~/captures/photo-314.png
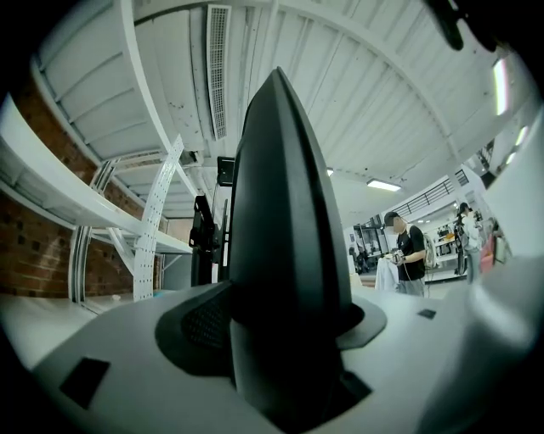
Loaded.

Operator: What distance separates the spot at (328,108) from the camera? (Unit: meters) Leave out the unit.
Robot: 1.23
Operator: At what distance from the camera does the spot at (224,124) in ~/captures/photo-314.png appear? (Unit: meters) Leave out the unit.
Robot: 1.14
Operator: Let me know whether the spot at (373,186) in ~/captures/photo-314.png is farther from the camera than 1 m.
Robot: yes
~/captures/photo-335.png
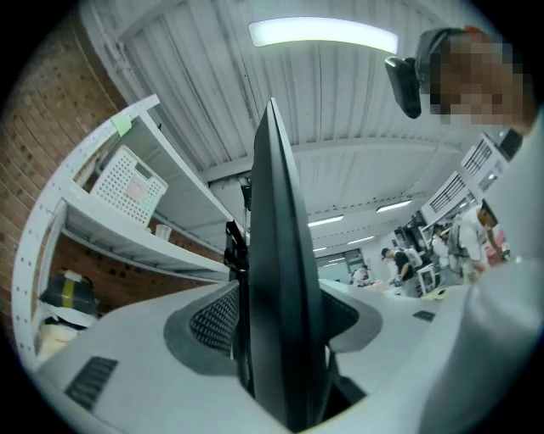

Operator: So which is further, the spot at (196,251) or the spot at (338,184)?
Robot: spot at (338,184)
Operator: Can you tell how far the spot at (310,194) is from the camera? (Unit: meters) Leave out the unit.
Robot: 2.58
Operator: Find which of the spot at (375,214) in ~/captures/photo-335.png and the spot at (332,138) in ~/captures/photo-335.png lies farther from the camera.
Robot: spot at (375,214) in ~/captures/photo-335.png
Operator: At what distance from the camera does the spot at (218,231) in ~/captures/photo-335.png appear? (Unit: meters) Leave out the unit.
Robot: 1.41
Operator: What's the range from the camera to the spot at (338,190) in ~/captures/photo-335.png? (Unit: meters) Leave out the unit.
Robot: 2.53
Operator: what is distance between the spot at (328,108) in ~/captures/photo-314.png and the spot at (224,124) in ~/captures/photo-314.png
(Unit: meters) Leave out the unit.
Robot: 1.27
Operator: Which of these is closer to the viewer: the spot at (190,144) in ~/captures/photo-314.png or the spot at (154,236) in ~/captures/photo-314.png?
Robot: spot at (154,236) in ~/captures/photo-314.png
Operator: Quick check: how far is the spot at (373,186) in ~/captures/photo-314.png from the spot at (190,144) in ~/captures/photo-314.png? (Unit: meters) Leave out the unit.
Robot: 3.15
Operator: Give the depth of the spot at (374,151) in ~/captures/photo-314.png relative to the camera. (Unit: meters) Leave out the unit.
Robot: 1.81
